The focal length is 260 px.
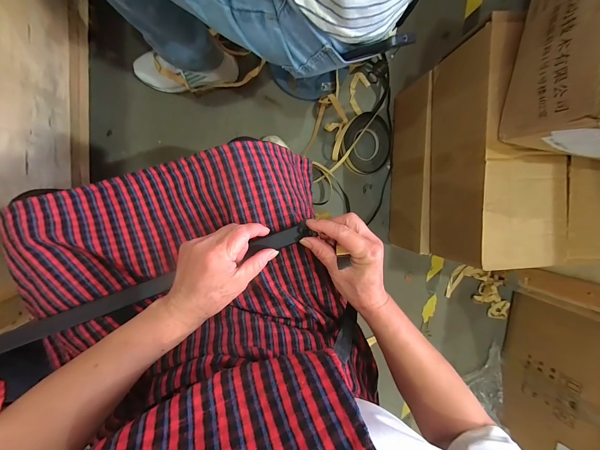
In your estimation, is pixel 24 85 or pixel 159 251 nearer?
pixel 159 251

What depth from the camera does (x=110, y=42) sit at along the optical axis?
65.8 centimetres

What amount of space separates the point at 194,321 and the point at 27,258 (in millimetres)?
216

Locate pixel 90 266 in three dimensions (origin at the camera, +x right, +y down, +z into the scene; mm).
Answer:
(-249, 50, 313)

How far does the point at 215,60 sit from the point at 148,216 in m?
0.465

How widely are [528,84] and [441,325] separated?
72.5cm

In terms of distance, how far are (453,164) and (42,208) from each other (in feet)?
2.249

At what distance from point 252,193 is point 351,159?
0.505 meters

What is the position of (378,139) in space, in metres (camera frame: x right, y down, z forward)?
(0.227, -0.246, 0.758)

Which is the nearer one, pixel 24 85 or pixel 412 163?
pixel 24 85

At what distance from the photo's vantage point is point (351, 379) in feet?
0.993

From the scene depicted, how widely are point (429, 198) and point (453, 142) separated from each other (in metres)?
0.135

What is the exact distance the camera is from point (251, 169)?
30.6 cm

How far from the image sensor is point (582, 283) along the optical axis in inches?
24.53

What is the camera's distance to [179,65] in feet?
1.956

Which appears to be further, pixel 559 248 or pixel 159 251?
pixel 559 248

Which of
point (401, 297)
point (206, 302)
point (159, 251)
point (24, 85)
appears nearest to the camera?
point (206, 302)

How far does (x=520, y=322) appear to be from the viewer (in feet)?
2.840

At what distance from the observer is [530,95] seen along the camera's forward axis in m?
0.403

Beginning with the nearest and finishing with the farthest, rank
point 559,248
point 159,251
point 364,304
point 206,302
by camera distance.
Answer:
point 206,302
point 364,304
point 159,251
point 559,248

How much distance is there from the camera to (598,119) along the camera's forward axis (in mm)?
324

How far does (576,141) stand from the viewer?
37.5cm

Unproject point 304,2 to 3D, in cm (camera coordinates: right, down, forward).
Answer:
(0.5, -24.1, 28.4)
